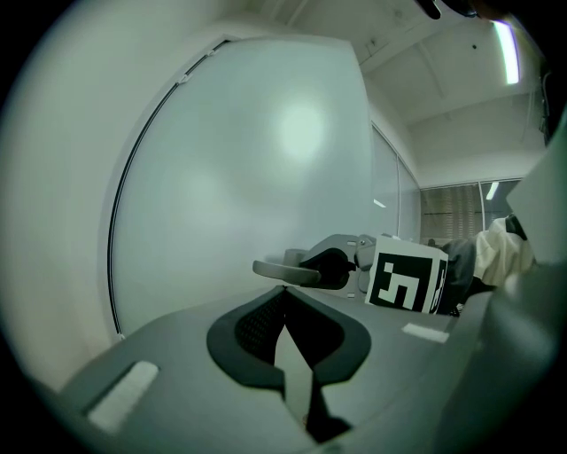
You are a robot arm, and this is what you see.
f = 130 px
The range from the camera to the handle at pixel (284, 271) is 195 millimeters.
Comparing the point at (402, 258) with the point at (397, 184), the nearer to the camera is the point at (402, 258).
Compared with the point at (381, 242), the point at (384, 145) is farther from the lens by 1181 millimeters.
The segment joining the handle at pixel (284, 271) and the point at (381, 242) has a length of 135 millimeters.
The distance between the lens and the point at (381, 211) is 1134 millimeters.
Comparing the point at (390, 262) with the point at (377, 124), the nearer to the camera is the point at (390, 262).
